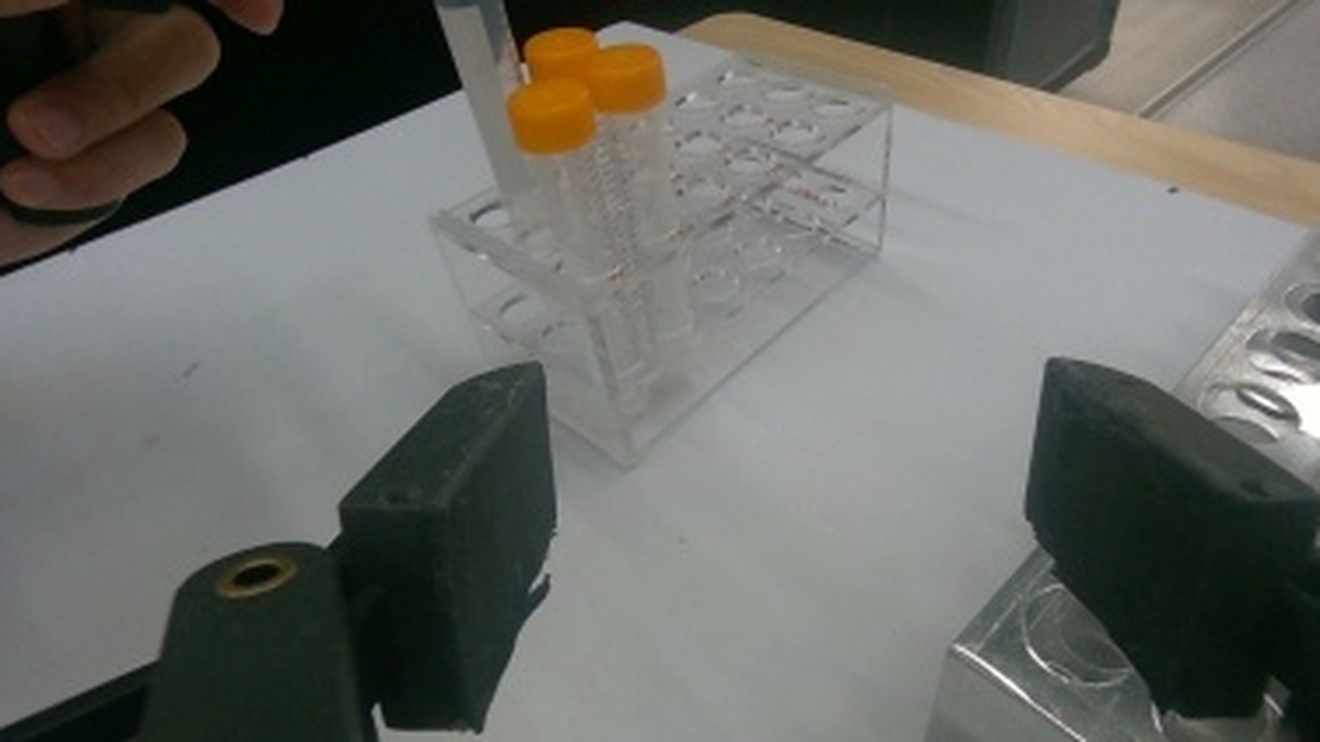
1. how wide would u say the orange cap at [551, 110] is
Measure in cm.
1.9 centimetres
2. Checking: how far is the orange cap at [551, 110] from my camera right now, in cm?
18.4 centimetres
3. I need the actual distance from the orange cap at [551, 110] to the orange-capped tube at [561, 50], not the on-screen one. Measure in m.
0.035 metres
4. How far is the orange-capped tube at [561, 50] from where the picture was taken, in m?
0.208 metres
